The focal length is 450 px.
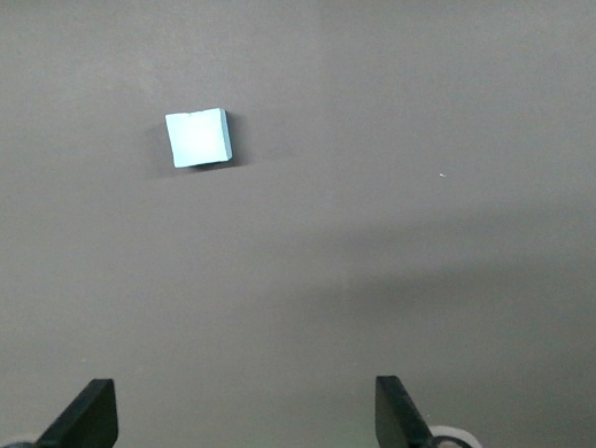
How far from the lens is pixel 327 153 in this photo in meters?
0.560

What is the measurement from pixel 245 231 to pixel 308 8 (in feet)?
0.909

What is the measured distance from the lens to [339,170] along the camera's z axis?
1.852ft

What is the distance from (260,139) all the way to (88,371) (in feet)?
1.326

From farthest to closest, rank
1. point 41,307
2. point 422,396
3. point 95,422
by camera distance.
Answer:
point 422,396 > point 41,307 > point 95,422

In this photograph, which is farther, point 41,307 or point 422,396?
point 422,396

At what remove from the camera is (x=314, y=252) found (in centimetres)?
58.5

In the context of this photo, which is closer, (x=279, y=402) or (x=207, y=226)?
(x=207, y=226)

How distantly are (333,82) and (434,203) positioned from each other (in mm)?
199

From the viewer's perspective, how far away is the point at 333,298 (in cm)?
59.9

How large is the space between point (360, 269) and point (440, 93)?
0.239 m

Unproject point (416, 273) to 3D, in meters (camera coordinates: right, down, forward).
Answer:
(0.156, 0.066, 0.596)

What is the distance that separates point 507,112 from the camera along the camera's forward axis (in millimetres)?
558

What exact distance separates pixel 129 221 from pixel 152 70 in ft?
0.621

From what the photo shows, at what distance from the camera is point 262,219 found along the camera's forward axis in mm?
574

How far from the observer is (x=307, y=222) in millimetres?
576

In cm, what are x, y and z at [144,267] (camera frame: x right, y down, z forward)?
(-20.5, 5.7, 58.0)

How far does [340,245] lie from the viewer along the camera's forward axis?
0.584m

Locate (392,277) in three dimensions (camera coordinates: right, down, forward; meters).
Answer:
(0.124, 0.071, 0.596)

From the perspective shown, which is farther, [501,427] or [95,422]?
[501,427]

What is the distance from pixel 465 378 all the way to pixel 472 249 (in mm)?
188

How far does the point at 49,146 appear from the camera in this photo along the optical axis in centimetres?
54.3

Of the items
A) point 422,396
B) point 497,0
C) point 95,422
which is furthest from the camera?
point 422,396
